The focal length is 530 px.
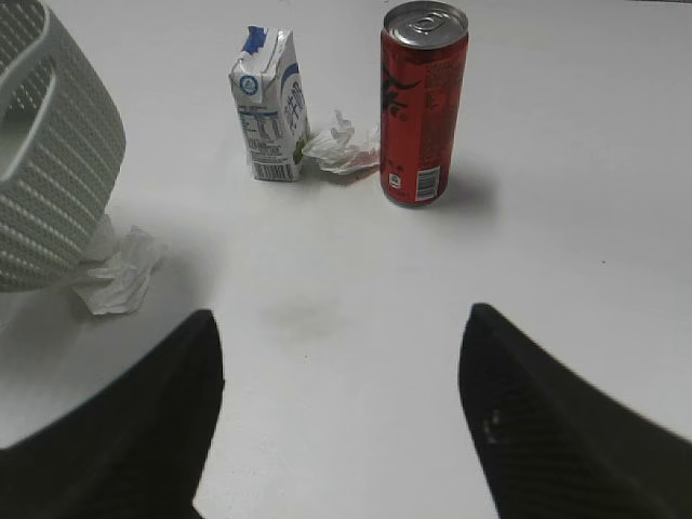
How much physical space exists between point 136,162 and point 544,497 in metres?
0.46

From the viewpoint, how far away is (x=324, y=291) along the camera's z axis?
38.0cm

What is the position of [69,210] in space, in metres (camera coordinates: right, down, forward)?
(-0.143, -0.015, 0.274)

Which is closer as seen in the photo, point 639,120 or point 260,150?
point 260,150

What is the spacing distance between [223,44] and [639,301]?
47.8 centimetres

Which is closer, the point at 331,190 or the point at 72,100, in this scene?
the point at 72,100

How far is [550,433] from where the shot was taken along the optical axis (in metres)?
0.08

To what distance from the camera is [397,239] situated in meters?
0.41

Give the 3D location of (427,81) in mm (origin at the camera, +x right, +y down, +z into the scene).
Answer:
(50, -100, 335)

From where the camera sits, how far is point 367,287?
0.38m

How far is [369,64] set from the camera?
55.2 cm

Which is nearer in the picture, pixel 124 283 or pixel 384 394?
pixel 384 394

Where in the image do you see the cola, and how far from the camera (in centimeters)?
(424, 102), 34.7 centimeters

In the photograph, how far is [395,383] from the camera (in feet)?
1.09

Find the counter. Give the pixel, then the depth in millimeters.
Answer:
(604, 194), 425 millimeters

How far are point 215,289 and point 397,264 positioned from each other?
0.439 feet

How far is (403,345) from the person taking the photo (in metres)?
0.35

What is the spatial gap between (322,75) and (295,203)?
7.00 inches

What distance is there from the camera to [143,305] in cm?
38.0
